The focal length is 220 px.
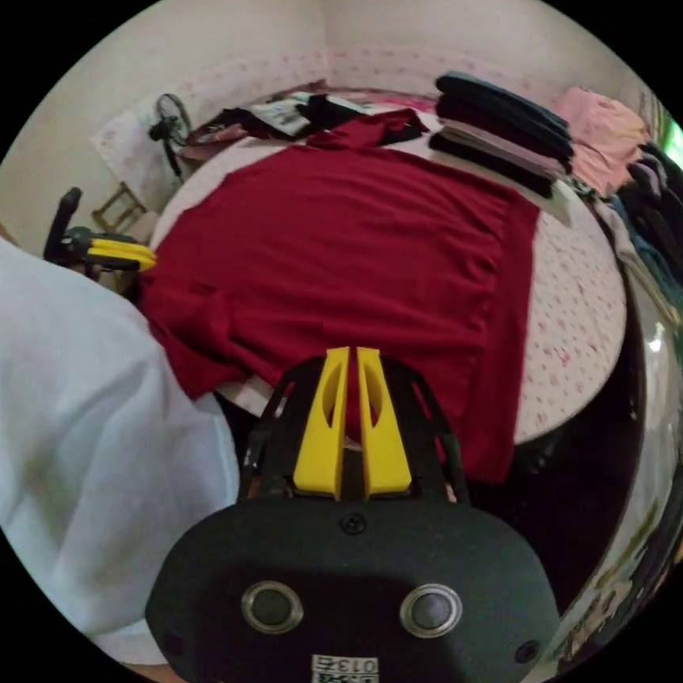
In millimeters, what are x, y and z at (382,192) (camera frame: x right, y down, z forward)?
(71, -270, 348)

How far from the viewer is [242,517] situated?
0.04m

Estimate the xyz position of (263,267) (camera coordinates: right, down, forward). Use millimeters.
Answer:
(-112, -107, 300)

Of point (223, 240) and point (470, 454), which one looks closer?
point (470, 454)

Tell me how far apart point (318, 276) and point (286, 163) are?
40.3cm

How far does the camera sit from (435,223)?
0.963ft

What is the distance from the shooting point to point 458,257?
0.27m

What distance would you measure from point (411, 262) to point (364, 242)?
7.4 centimetres

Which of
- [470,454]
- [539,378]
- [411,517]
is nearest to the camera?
[411,517]

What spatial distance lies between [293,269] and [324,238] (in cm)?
7.0

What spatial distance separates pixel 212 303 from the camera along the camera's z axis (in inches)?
9.58

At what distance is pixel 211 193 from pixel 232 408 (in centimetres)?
51.8

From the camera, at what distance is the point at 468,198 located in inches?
12.85

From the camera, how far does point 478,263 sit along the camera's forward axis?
0.26 m

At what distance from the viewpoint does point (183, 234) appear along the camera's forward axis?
0.37m

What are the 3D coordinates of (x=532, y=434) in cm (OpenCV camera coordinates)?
(21.5, 10.3, 18.0)

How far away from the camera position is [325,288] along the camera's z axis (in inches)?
10.74

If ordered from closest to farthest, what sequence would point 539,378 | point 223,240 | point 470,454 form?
point 470,454 < point 539,378 < point 223,240

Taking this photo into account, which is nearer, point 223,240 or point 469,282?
point 469,282

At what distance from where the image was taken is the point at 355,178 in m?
0.38

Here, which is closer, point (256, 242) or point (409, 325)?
point (409, 325)

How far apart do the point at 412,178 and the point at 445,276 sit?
266 mm

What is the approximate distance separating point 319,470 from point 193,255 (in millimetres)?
426
